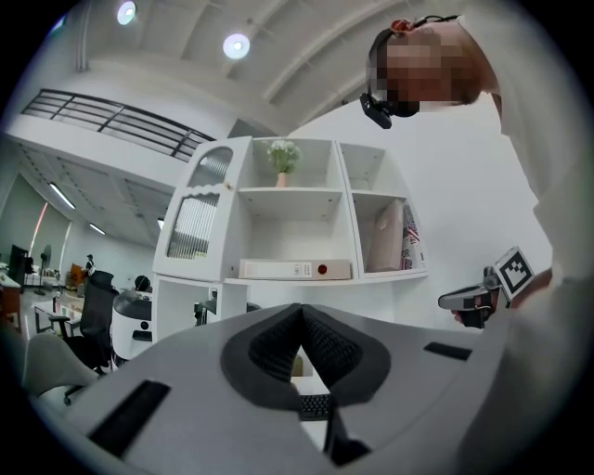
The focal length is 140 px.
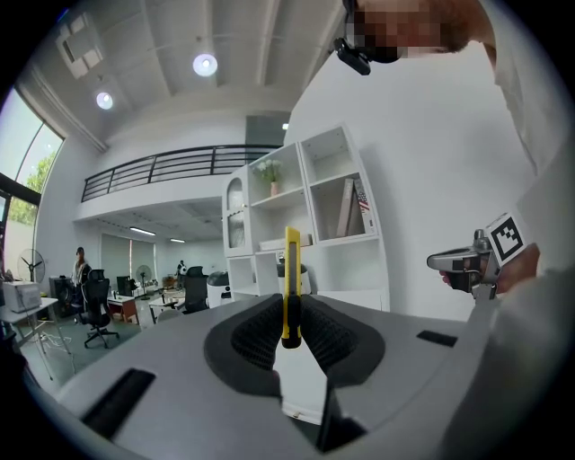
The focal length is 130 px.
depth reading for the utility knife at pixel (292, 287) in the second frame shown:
10.7 centimeters
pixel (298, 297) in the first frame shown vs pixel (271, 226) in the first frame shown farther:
pixel (298, 297) in the first frame shown
